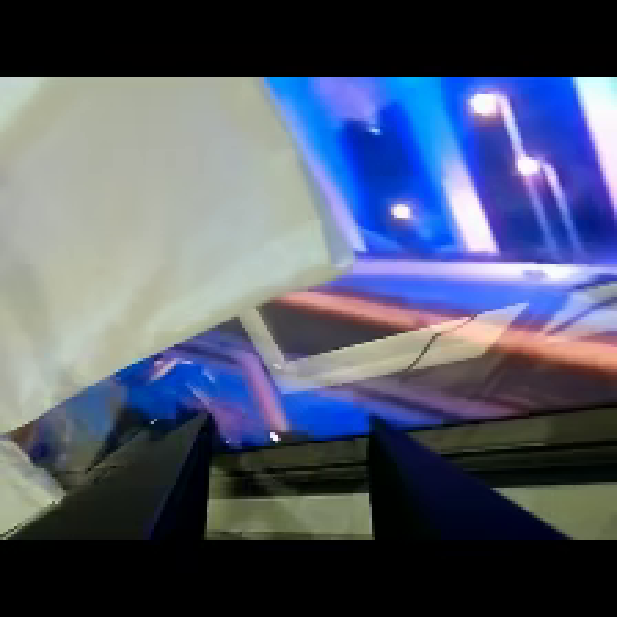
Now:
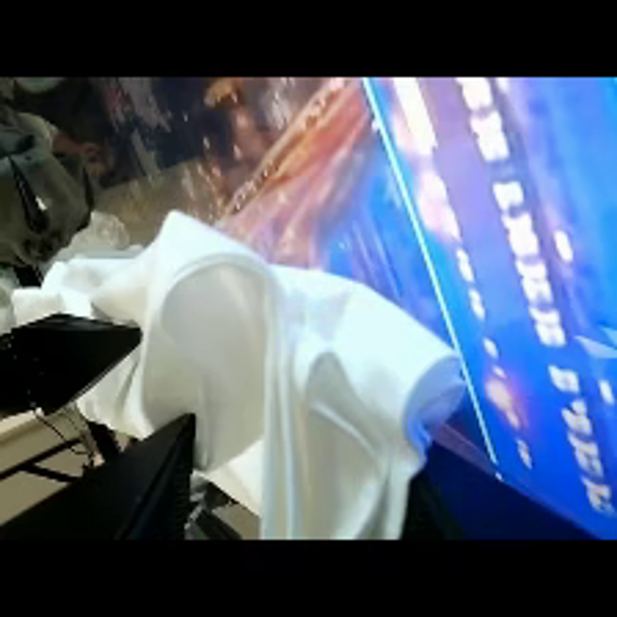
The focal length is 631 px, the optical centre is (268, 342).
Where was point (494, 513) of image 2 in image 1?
on the gripper
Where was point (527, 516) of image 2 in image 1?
on the gripper
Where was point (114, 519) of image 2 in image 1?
on the gripper
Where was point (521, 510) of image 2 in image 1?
on the gripper
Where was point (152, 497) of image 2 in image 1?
on the gripper
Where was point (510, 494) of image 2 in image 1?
on the gripper
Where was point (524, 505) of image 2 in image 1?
on the gripper
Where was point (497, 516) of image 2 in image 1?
on the gripper
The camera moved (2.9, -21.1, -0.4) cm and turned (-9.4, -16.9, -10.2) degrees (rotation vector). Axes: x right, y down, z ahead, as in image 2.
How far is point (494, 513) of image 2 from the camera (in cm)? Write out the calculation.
In image 1: it moves with the camera, so can't triangulate
Depth by eye ≈ 11.7 cm
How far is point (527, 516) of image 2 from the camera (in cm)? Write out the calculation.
In image 1: it moves with the camera, so can't triangulate
Depth by eye ≈ 11.6 cm
